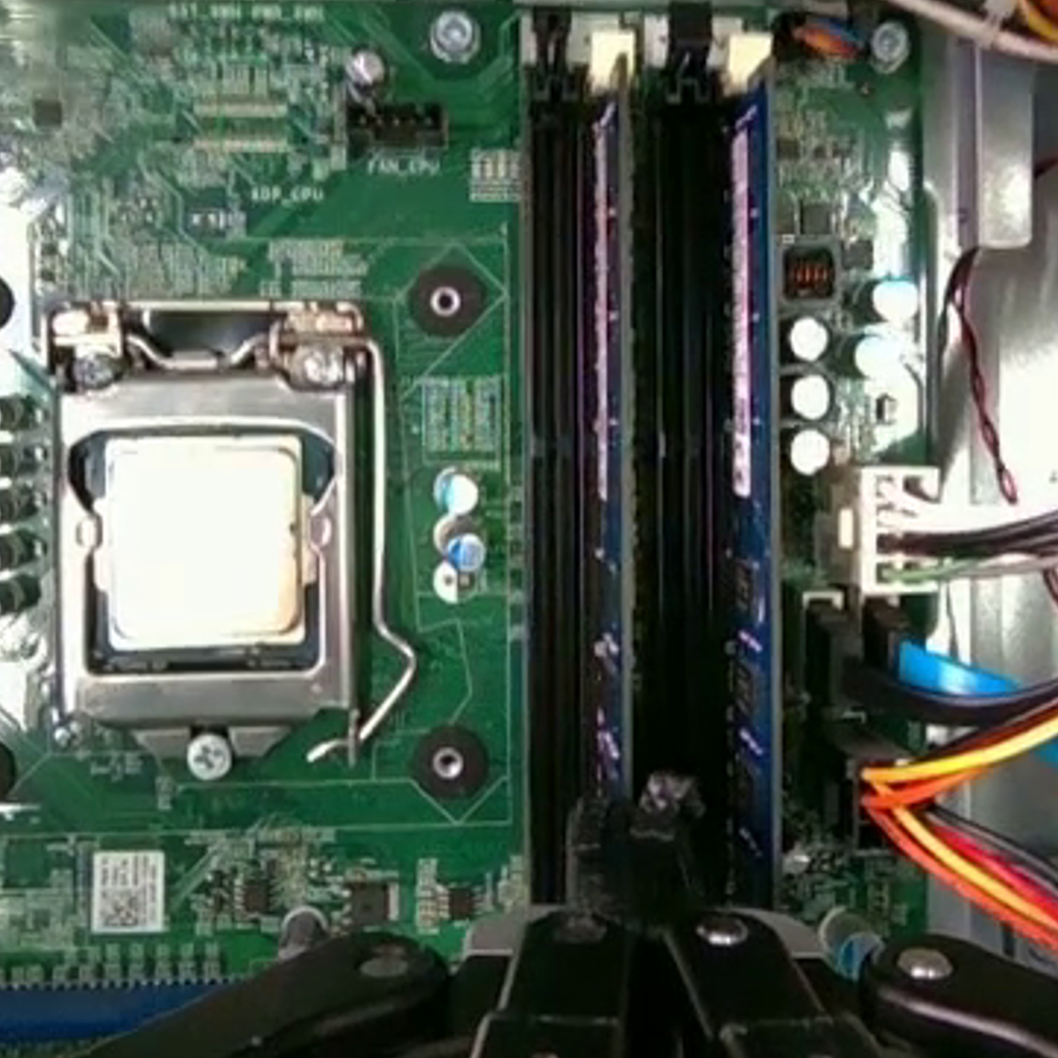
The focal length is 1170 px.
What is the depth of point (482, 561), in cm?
18.9
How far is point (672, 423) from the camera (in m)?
0.188
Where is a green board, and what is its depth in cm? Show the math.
Pixel: (153, 148)
Endpoints: (73, 1), (73, 980)
Span in pixels = 980 - 1 = 979 px
Physical span ≈ 15.7 cm
Depth = focal length · physical span / span in pixels = 1170 · 15.7 / 979 = 18.8 cm
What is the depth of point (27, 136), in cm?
18.5
